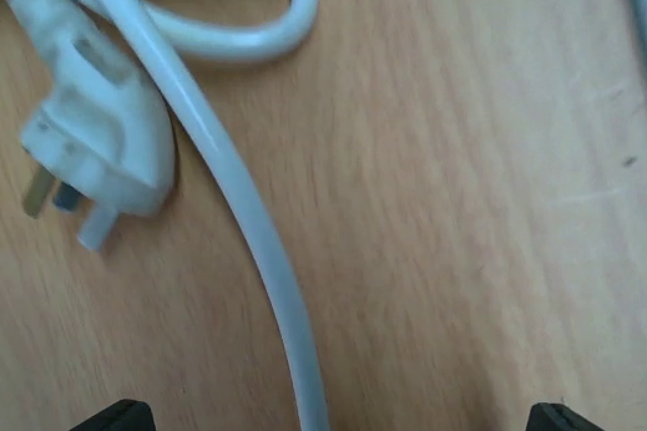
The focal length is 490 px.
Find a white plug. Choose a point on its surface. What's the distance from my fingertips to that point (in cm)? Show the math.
Where the fingertips would meet: at (339, 428), depth ≈ 9.5 cm
White plug: at (100, 137), depth ≈ 10.7 cm
Forward = object depth - fingertip depth = 10.7 - 9.5 = 1.2 cm
Right of the fingertips ≈ -5.2 cm
Down from the fingertips ≈ -6.0 cm
Straight-line distance = sqrt(forward^2 + right^2 + down^2) = sqrt(1.2^2 + (-5.2)^2 + (-6.0)^2) = 8.0 cm
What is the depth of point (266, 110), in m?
0.127
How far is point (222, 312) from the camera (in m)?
0.136
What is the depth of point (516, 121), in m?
0.116
